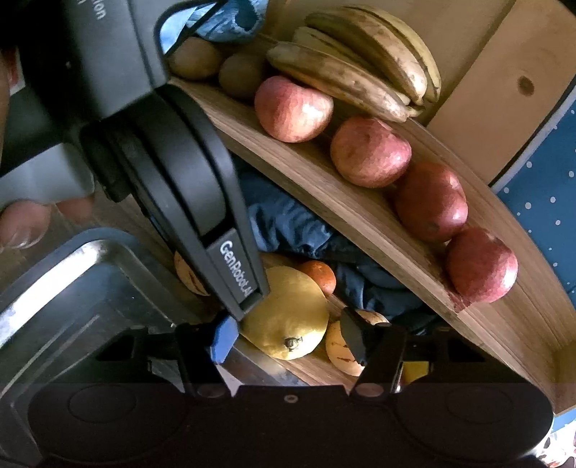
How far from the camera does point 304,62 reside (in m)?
0.17

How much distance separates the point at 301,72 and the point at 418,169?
12.2 centimetres

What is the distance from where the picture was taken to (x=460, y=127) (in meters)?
0.20

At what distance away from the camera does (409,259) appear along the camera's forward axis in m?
0.20

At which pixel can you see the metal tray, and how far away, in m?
[72, 281], 0.138 m

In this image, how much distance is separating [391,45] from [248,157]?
0.15 m

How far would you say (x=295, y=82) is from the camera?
0.18 meters

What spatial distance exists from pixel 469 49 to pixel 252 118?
22.4 cm

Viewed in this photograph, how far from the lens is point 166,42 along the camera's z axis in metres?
0.18

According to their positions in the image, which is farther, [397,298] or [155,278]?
[397,298]

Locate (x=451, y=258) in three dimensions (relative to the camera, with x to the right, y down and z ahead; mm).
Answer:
(132, 9, 194)

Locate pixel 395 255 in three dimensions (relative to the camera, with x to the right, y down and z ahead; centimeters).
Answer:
(7.8, 0.6, 19.1)

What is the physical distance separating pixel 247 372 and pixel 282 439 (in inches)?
4.81

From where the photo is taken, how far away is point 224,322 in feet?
0.34

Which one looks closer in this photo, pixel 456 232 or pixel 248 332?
pixel 248 332

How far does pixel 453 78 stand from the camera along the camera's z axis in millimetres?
183

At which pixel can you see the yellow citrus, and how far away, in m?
[288,317], 0.145 m

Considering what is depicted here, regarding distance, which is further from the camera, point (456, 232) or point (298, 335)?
point (456, 232)

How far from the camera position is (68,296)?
132mm
